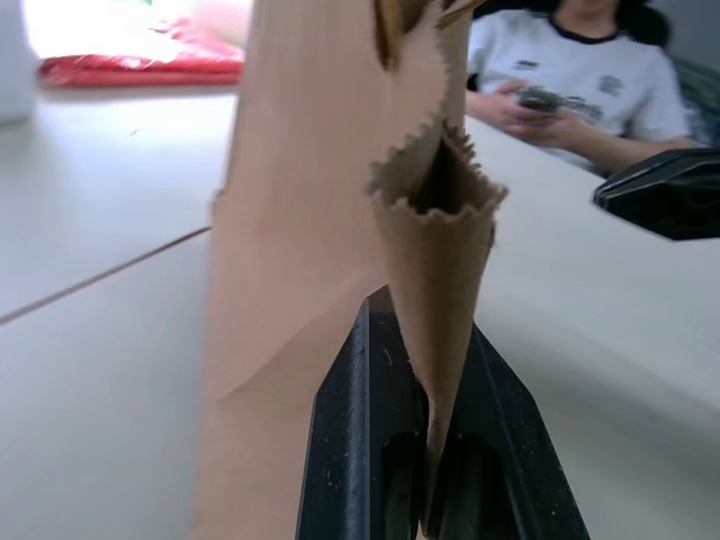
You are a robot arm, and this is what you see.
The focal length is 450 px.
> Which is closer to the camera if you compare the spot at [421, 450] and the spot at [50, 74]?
the spot at [421, 450]
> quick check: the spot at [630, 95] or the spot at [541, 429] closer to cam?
the spot at [541, 429]
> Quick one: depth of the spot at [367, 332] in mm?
71 millimetres
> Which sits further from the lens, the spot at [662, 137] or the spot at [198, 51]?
the spot at [662, 137]
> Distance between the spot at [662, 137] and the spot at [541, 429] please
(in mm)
1040 millimetres
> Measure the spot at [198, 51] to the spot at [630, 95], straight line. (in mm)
813 millimetres
